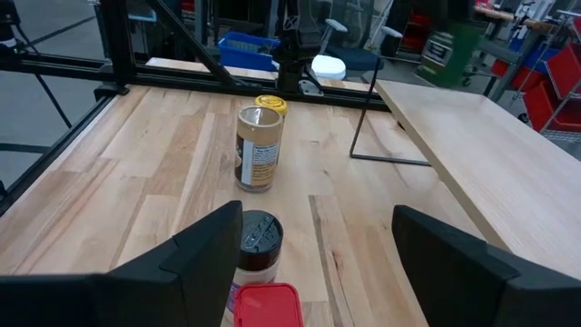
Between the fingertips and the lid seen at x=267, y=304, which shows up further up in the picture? the fingertips
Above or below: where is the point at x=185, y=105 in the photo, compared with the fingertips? above
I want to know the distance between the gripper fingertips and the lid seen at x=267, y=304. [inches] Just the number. 5.3
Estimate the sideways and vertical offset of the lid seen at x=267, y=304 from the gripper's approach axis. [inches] 1.1 left / 4.5 down
